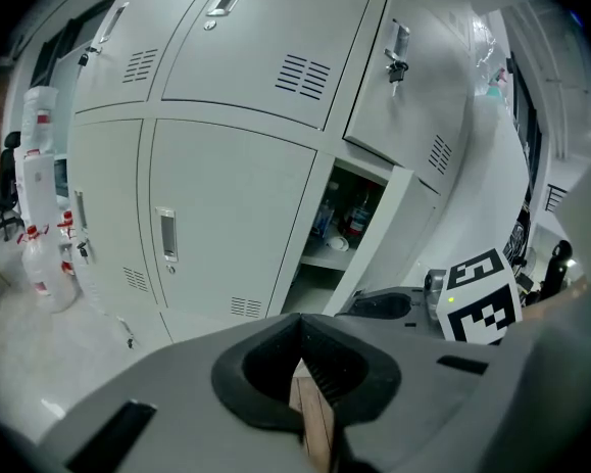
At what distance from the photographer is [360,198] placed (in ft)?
1.702

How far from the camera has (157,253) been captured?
25.4 centimetres

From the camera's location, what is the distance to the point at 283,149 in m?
0.205

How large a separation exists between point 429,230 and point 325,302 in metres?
0.397

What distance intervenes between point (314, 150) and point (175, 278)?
36.9 cm

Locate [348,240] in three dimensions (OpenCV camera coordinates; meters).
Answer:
(0.189, 0.014, 0.532)

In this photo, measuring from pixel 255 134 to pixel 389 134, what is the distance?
7.96 inches

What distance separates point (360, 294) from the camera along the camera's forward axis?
0.202 meters

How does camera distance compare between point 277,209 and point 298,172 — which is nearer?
point 298,172

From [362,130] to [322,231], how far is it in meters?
0.302

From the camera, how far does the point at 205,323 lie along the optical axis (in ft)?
1.159

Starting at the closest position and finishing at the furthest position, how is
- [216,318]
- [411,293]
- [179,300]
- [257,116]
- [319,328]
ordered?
[319,328], [411,293], [257,116], [179,300], [216,318]

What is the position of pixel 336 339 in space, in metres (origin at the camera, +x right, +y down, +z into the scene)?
(0.021, 0.054, 0.070)

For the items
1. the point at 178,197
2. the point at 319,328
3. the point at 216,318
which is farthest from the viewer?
the point at 216,318

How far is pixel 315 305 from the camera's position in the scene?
492 mm

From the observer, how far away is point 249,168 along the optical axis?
0.212 meters

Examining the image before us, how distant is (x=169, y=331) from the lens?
371mm

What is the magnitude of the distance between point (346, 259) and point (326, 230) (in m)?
0.115

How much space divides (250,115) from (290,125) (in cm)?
5.7

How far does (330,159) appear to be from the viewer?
21.7cm

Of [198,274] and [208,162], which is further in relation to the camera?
[198,274]

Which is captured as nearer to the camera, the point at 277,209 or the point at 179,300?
the point at 277,209

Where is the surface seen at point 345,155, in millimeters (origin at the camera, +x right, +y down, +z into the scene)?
(76, -125, 215)
